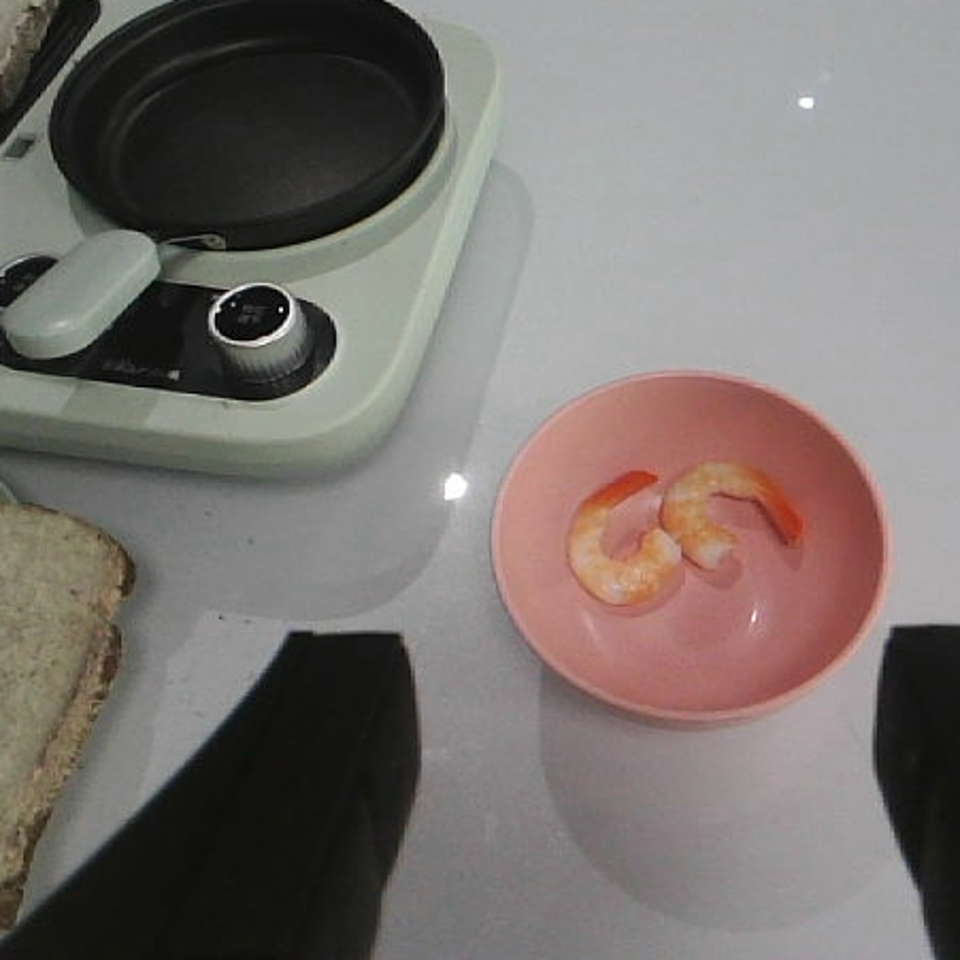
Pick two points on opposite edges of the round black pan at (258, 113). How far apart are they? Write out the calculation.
True span ≈ 16.8 cm
Opposite edges: (52, 114), (443, 114)
Apparent span = 443 - 52 = 391 px
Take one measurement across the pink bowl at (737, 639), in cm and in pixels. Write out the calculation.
True span ≈ 13.2 cm
Opposite edges: (515, 459), (864, 633)
Apparent span = √((864 - 515)² + (633 - 459)²) = 390 px
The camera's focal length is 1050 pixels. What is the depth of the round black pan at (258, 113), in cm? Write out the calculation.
Distance = focal length · true span / apparent span = 1050 · 16.8 / 391 = 45.1 cm
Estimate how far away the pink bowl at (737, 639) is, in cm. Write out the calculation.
Distance = focal length · true span / apparent span = 1050 · 13.2 / 390 = 35.5 cm
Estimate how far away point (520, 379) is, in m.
0.467
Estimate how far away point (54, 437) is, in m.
0.396
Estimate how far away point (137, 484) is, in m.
0.434
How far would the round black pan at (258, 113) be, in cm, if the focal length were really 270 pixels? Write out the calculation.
Distance = focal length · true span / apparent span = 270 · 16.8 / 391 = 11.6 cm
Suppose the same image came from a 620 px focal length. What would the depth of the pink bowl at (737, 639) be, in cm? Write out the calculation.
Distance = focal length · true span / apparent span = 620 · 13.2 / 390 = 21.0 cm
